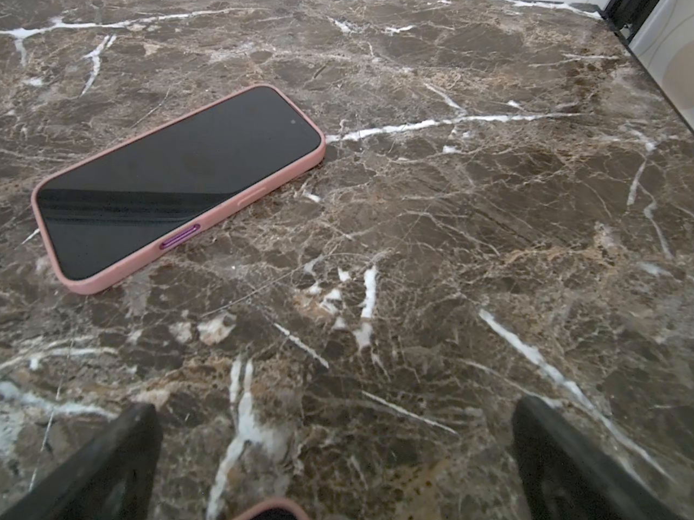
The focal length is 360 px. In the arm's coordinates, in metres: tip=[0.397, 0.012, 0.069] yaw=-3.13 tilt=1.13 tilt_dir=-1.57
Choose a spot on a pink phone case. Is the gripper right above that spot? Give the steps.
Pink phone case: pixel (153, 250)
Going straight down, the gripper lands at: (327, 449)
Offset right in the picture ~ -0.085 m
Offset up in the picture ~ 0.076 m
Picture right, in the arm's axes = (cos(yaw), sin(yaw)) = (cos(-3.13), sin(-3.13)) = (-1.000, -0.012)
Picture up, in the arm's axes = (-sin(yaw), cos(yaw)) = (0.012, -1.000)
Move = offset right * picture right + offset up * picture up = -0.085 * (-1.000, -0.012) + 0.076 * (0.012, -1.000) = (0.086, -0.075) m
Goal = tip + move = (0.397, 0.012) + (0.086, -0.075) = (0.483, -0.063) m
Length of the move = sqrt(0.086**2 + (-0.075)**2) = 0.114 m
Lined up (within 0.02 m)? 0.114 >= 0.02, so no
